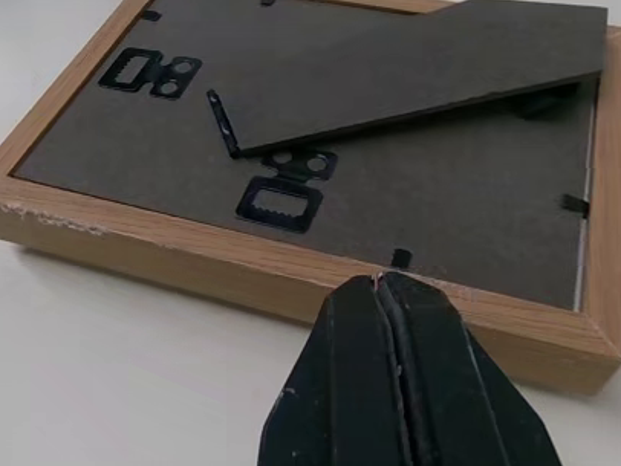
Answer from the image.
### camera-to-point (184, 138) minus camera-to-point (314, 295)? Reply in plain English.
Point (184, 138) sits 2.6 cm further back.

### the depth at point (334, 197)? Reply in plain English.
It's 14.4 cm away.

### Estimate, in the real 3D scene, the distance from point (314, 295) to point (299, 300). Reply in plain English.
Roughly 0.5 cm.

